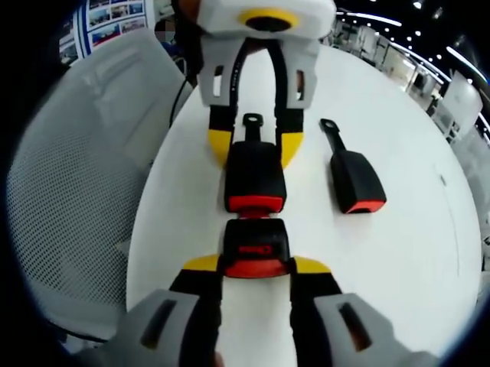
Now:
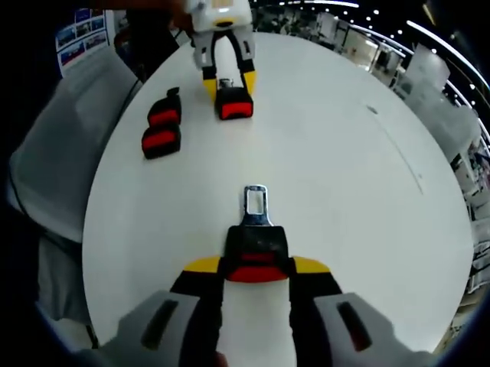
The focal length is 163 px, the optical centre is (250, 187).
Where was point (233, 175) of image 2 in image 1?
hidden
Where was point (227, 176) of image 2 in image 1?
hidden
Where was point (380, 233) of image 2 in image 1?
out of view
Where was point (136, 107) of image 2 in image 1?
[188, 132]
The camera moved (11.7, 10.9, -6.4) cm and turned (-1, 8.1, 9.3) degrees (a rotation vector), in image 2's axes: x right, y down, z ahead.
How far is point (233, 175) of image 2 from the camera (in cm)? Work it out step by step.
Match in image 1: hidden, so can't triangulate
Estimated depth ≈ 17.6 cm
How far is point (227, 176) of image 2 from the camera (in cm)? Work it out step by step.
Match in image 1: hidden, so can't triangulate
Estimated depth ≈ 17.5 cm
